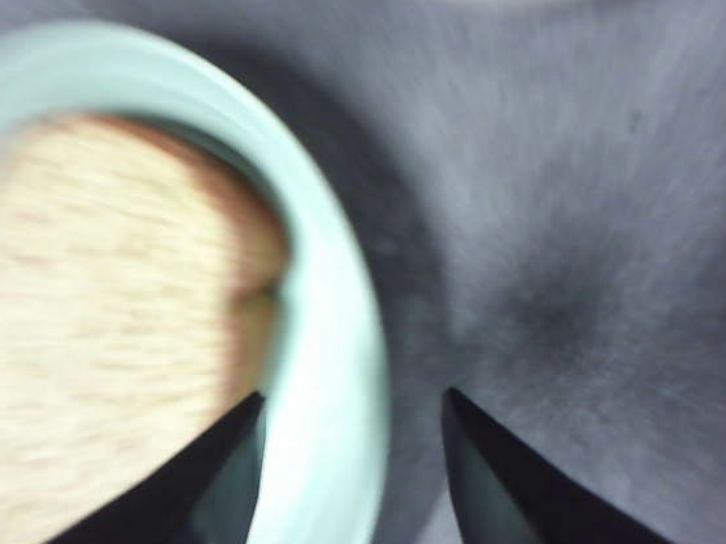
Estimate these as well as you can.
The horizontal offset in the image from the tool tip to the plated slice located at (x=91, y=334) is 8 cm left.
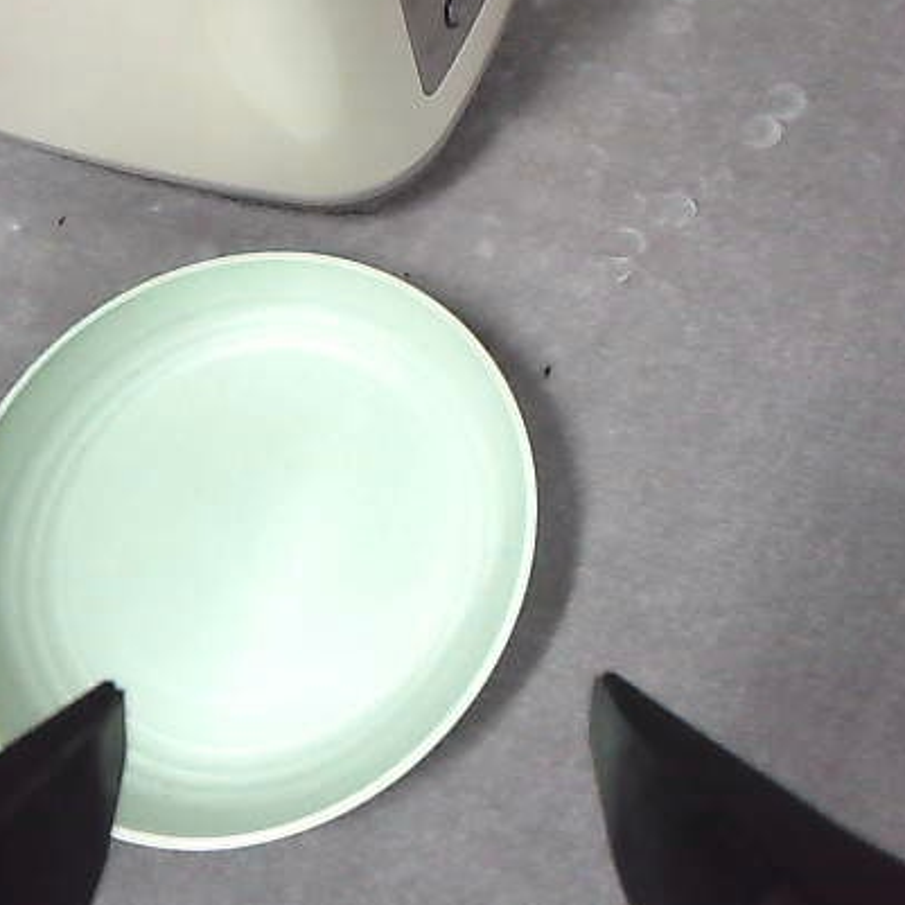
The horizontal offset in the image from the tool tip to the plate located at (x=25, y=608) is 11 cm left.
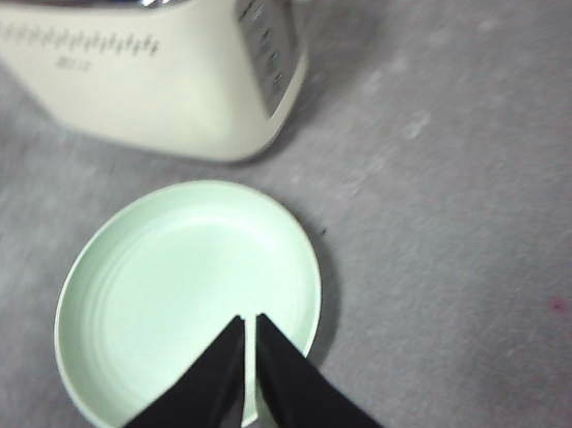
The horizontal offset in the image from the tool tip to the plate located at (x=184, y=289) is 5 cm left.
